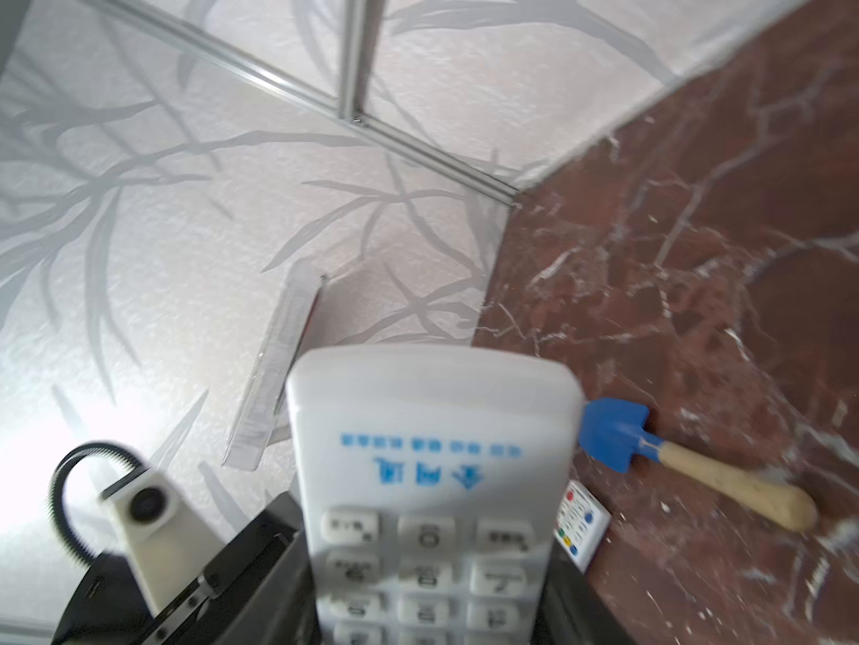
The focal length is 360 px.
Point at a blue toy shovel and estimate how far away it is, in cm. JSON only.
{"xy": [613, 437], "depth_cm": 34.5}
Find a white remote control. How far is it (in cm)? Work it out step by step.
Position in the image: (435, 433)
Endpoints: (300, 495), (561, 495)
Span in the image = 561 - 300 = 261 px
True span ≈ 4.5 cm
Depth = focal length * true span / span in the image = 360 * 4.5 / 261 = 6.2 cm
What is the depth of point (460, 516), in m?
0.063
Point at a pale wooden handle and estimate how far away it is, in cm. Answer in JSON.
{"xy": [782, 502], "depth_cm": 20.9}
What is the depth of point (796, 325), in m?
0.247
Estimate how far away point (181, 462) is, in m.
0.695
